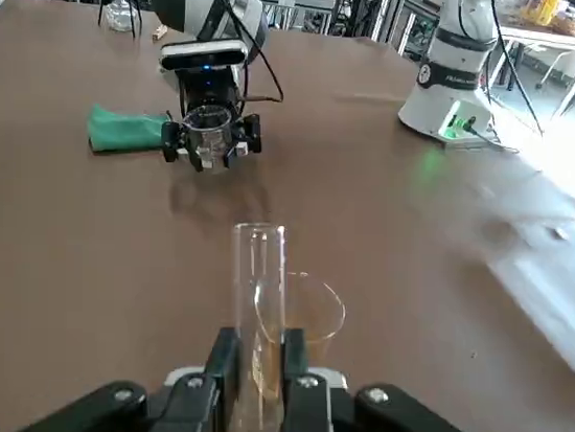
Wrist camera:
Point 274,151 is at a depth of 72.2 centimetres.
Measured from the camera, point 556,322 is 50.9 centimetres away.
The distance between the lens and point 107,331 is 39.1 centimetres.
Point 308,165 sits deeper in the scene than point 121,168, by 10.4 centimetres.
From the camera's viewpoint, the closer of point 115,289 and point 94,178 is point 115,289.
